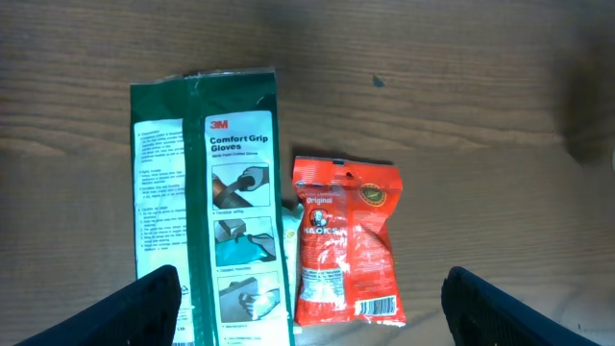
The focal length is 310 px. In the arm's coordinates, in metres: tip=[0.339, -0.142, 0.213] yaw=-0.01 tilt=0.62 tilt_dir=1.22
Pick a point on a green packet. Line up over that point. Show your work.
Green packet: pixel (204, 114)
Spot straight below the gripper: (261, 237)
Error right in the image ≈ -0.053 m
Error up in the image ≈ 0.108 m
Image right, in the arm's axes = (cos(yaw), sin(yaw)) = (cos(-0.01), sin(-0.01)) = (1.000, -0.010)
Image up, in the arm's axes = (-sin(yaw), cos(yaw)) = (0.010, 1.000)
Move = error right × image right + error up × image up = -0.053 × (1.000, -0.010) + 0.108 × (0.010, 1.000) = (-0.052, 0.109) m
Goal = tip + move = (0.339, -0.142) + (-0.052, 0.109) = (0.287, -0.033) m
Length of the move = √((-0.052)² + 0.109²) = 0.121 m
Lined up to begin with (within 0.02 m)? 0.121 ≥ 0.02, so no
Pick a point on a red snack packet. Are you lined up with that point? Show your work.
Red snack packet: pixel (349, 191)
Spot straight below the gripper: (261, 237)
Error right in the image ≈ 0.084 m
Error up in the image ≈ 0.042 m
Image right, in the arm's axes = (cos(yaw), sin(yaw)) = (cos(-0.01), sin(-0.01)) = (1.000, -0.010)
Image up, in the arm's axes = (-sin(yaw), cos(yaw)) = (0.010, 1.000)
Move = error right × image right + error up × image up = 0.084 × (1.000, -0.010) + 0.042 × (0.010, 1.000) = (0.084, 0.041) m
Goal = tip + move = (0.339, -0.142) + (0.084, 0.041) = (0.423, -0.101) m
Length of the move = √(0.084² + 0.041²) = 0.093 m
Lined up (within 0.02 m)? 0.093 ≥ 0.02, so no
